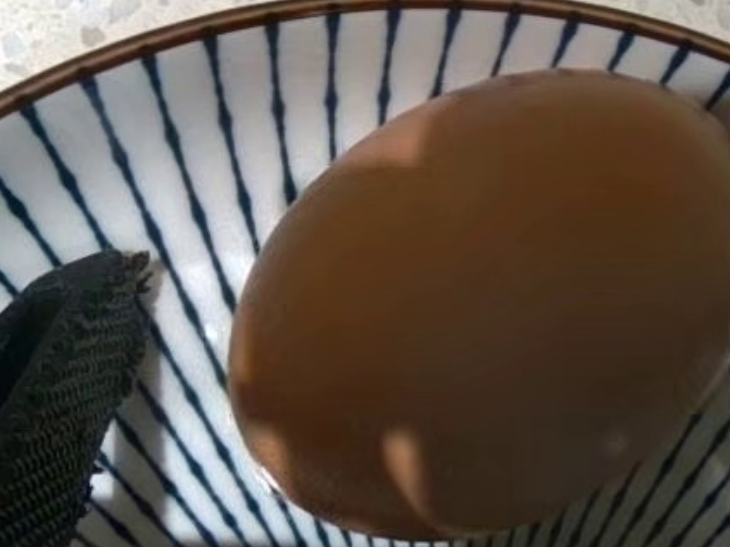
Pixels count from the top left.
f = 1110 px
Question: Find the distance between the spot at pixel (258, 152) and the camera.
Answer: ~0.135 meters

Question: how far away is the spot at pixel (233, 140) from the camera in this shot
Answer: ~0.134 meters

Question: How far from the camera would you say the spot at pixel (121, 138) is?
Answer: ~0.131 meters

Question: So how far is the spot at pixel (230, 233) from the spot at pixel (290, 530)?
Answer: ~0.038 meters

Question: What distance is the spot at pixel (209, 195) from the camera at?
Answer: ~0.134 meters

Question: The spot at pixel (258, 152) to the spot at pixel (140, 268), how far?
Answer: ~0.020 meters

